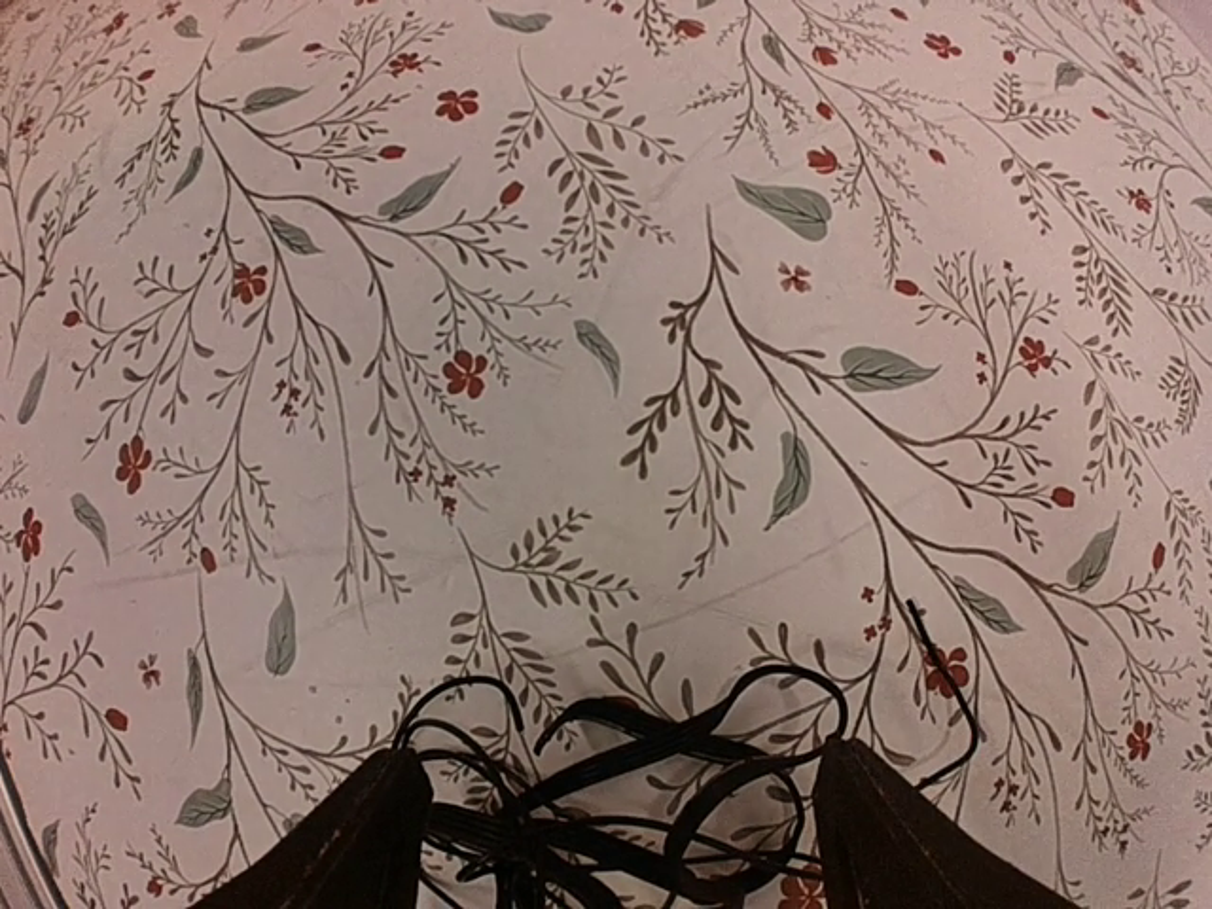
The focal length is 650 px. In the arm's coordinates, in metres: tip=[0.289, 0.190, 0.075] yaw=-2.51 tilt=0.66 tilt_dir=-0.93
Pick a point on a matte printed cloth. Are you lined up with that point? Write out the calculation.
Matte printed cloth: at (574, 349)
Where the gripper would land if lowered straight down: (618, 708)
Error right in the picture ≈ -0.010 m
Error up in the picture ≈ 0.099 m
Picture right, in the arm's axes = (cos(yaw), sin(yaw)) = (cos(-2.51), sin(-2.51)) = (-0.807, -0.590)
Picture up, in the arm's axes = (-sin(yaw), cos(yaw)) = (0.590, -0.807)
Move = error right × picture right + error up × picture up = -0.010 × (-0.807, -0.590) + 0.099 × (0.590, -0.807) = (0.066, -0.074) m
New position = tip + move = (0.289, 0.190) + (0.066, -0.074) = (0.355, 0.116) m
Distance to move = √(0.066² + (-0.074)²) = 0.099 m
Lined up (within 0.02 m)? 0.099 ≥ 0.02, so no
